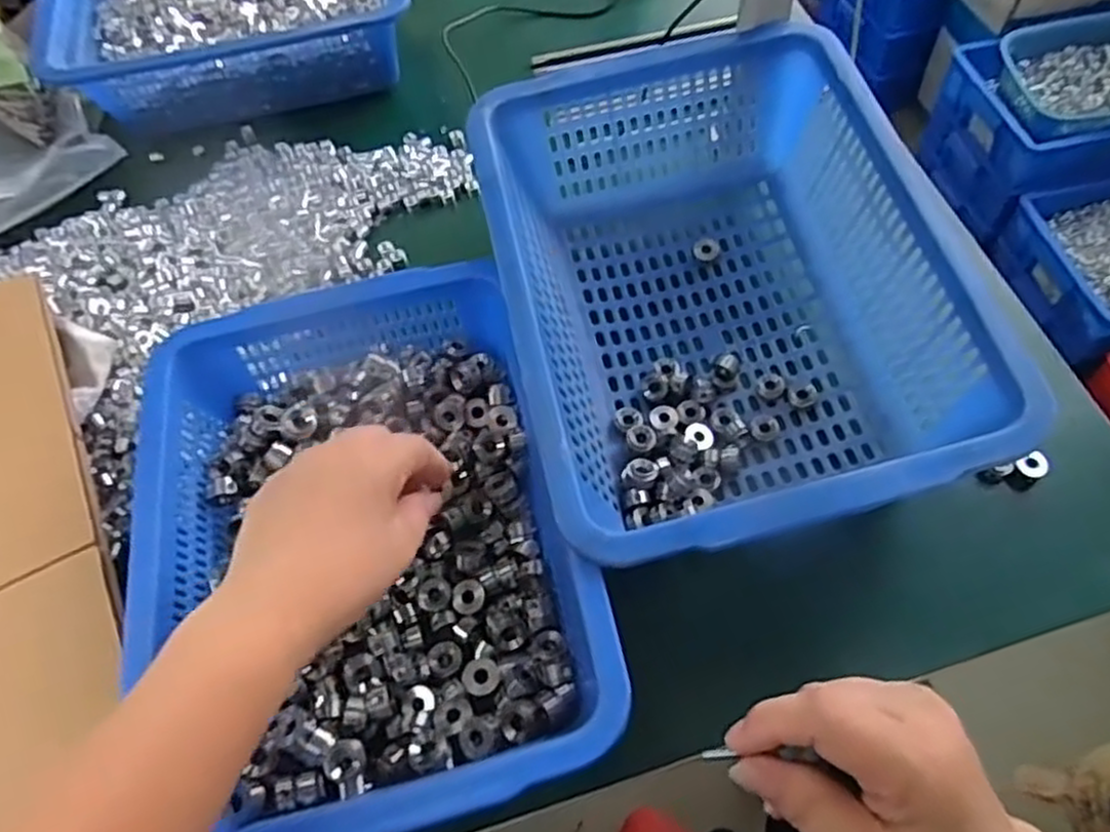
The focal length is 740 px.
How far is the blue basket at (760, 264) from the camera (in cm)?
50.1
